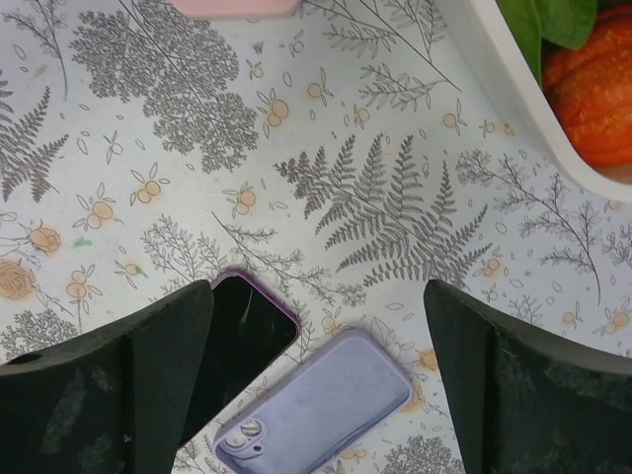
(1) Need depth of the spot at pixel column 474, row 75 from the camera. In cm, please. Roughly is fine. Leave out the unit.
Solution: 24
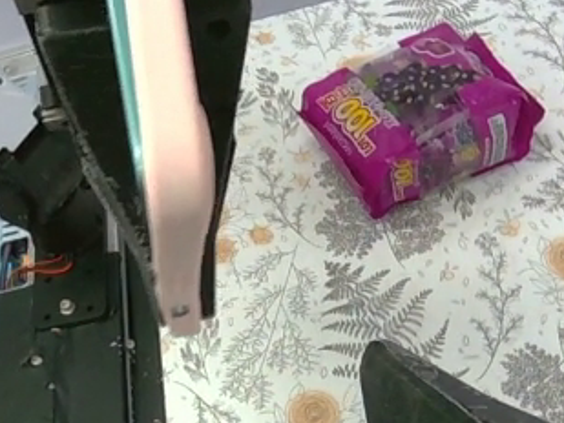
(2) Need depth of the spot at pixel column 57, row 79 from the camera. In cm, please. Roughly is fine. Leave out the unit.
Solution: 21
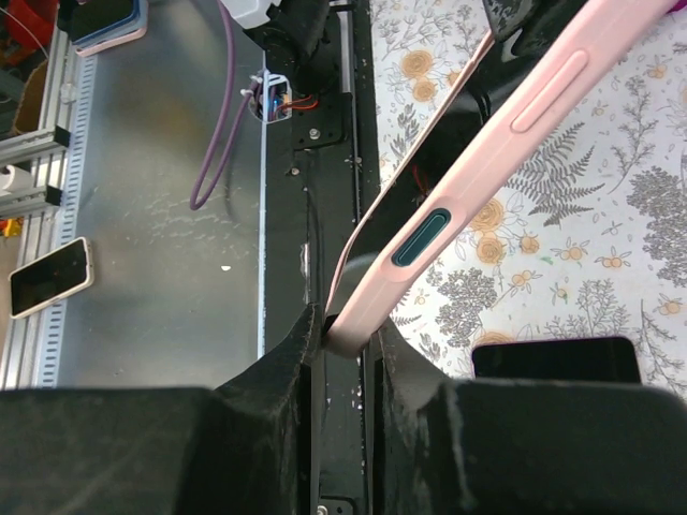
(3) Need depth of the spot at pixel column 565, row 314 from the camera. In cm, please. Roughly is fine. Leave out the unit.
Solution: 41
